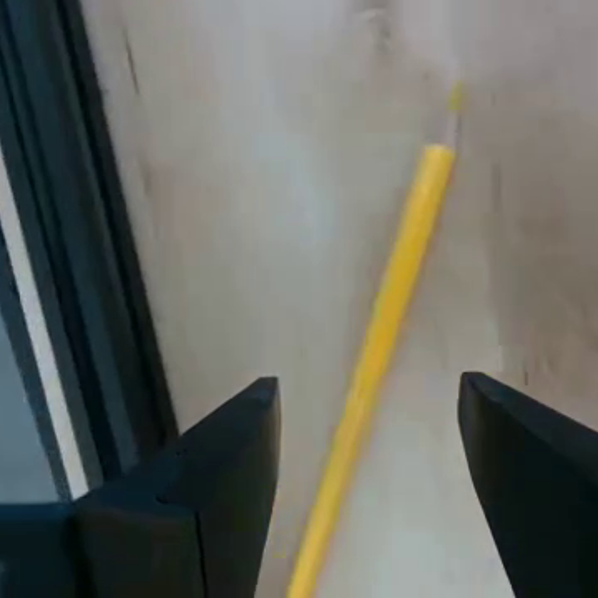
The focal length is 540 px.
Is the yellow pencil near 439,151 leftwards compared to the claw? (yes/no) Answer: No.
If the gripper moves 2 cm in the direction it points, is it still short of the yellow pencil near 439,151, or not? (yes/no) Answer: Yes.
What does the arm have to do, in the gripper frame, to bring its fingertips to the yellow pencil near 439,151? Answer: Right by 1.8 cm, up by 4.6 cm and forward by 3.2 cm.
